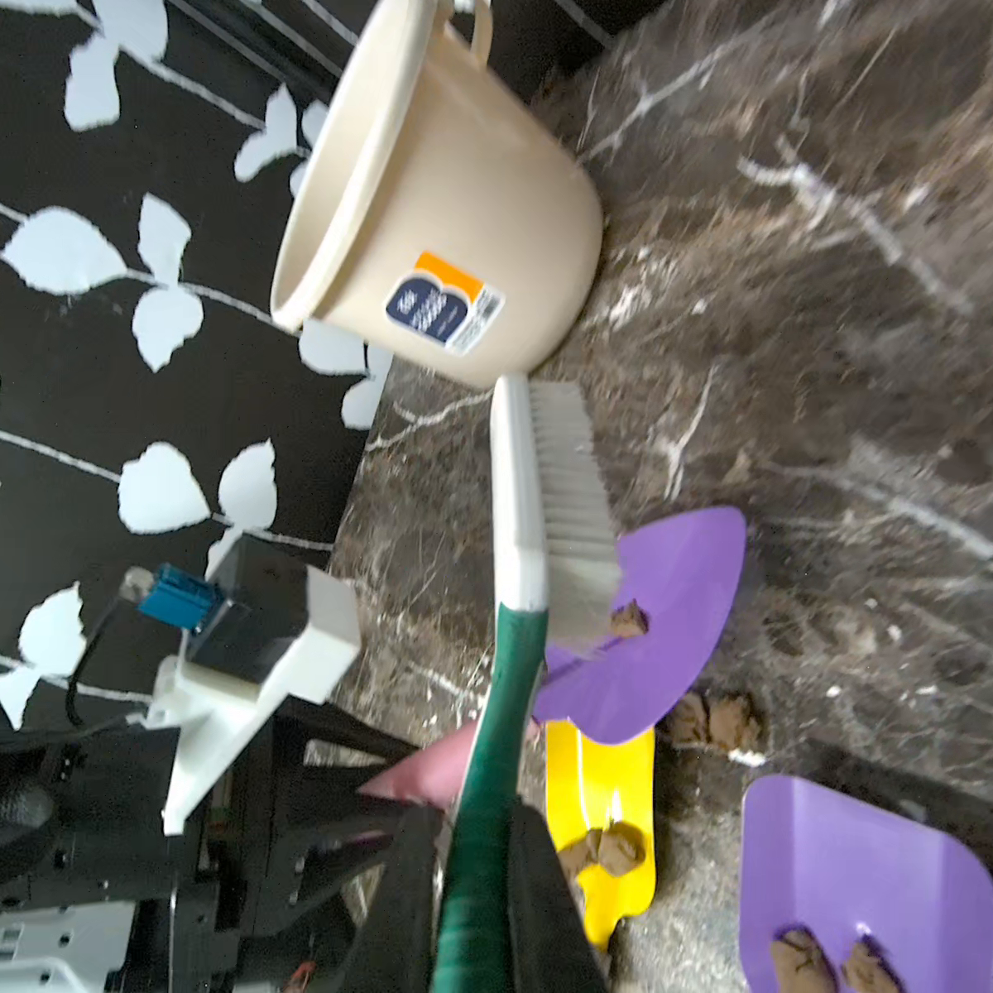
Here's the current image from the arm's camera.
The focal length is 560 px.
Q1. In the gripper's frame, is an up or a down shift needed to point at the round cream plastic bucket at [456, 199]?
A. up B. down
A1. A

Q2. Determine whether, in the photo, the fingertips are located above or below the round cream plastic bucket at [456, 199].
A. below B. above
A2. A

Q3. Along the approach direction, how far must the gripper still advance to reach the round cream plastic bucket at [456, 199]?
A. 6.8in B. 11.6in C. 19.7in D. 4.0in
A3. B

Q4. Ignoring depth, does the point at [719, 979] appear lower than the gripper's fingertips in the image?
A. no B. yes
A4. B

